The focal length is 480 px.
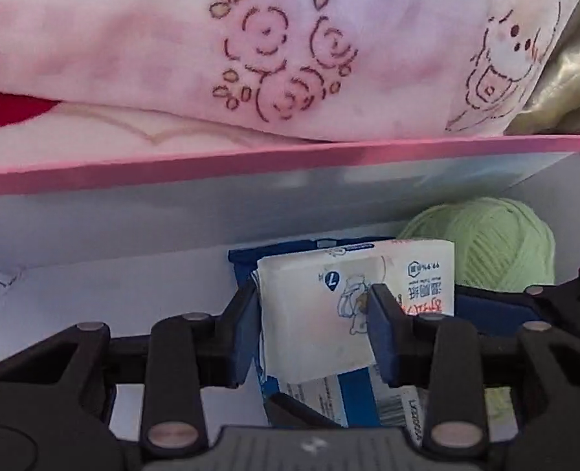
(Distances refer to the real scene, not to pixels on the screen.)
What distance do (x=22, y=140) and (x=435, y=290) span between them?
0.193 m

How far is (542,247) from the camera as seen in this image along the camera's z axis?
205 mm

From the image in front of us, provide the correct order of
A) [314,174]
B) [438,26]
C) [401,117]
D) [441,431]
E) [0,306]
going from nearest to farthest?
[441,431]
[314,174]
[0,306]
[438,26]
[401,117]

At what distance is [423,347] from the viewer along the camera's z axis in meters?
0.104

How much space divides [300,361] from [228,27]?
14.2 cm

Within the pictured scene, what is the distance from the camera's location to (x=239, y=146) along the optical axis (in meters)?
0.242

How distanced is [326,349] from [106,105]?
157mm

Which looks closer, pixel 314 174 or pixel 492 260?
pixel 314 174

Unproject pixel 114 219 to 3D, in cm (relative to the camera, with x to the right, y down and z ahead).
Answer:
(-5.9, -0.5, 15.5)

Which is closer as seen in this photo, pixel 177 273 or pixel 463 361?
pixel 463 361

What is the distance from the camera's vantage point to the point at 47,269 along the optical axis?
0.650 ft

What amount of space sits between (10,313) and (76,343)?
0.419 feet

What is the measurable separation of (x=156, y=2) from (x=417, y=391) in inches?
8.12

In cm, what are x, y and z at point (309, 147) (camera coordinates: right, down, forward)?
(0.5, -2.5, 13.7)

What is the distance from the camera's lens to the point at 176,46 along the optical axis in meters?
0.197

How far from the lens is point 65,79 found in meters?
0.195

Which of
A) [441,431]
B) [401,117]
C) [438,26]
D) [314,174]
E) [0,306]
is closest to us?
[441,431]

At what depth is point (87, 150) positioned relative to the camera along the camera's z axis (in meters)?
0.213

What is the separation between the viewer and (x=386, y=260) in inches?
6.36

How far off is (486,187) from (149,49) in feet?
0.559

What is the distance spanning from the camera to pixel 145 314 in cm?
21.0

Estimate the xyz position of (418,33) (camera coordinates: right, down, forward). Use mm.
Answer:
(65, -101, 223)

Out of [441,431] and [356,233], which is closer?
[441,431]
